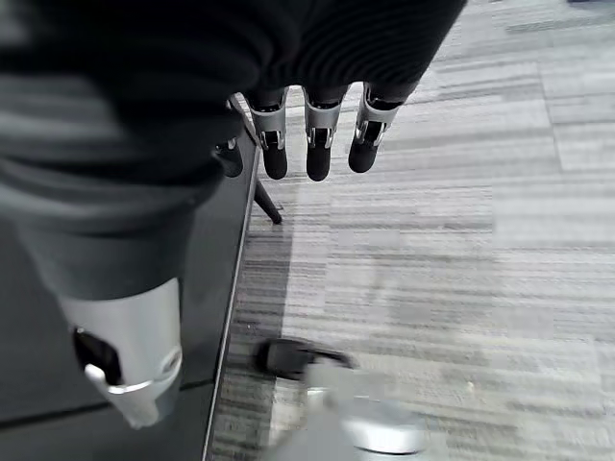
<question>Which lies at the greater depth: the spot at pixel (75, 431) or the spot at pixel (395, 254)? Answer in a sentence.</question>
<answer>Comparing how far the spot at pixel (75, 431) and the spot at pixel (395, 254) are from the camera, the farther is the spot at pixel (395, 254).</answer>
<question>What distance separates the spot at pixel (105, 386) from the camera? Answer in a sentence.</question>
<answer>Seen from the camera, the spot at pixel (105, 386) lies at a depth of 3.2 inches.</answer>
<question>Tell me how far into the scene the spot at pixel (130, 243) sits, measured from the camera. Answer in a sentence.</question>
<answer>The spot at pixel (130, 243) sits 2.4 inches from the camera.</answer>
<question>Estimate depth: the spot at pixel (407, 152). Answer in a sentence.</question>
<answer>In this image, the depth of the spot at pixel (407, 152) is roughly 28.6 inches.</answer>
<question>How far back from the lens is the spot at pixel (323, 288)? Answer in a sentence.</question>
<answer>The spot at pixel (323, 288) is at a depth of 24.7 inches.</answer>
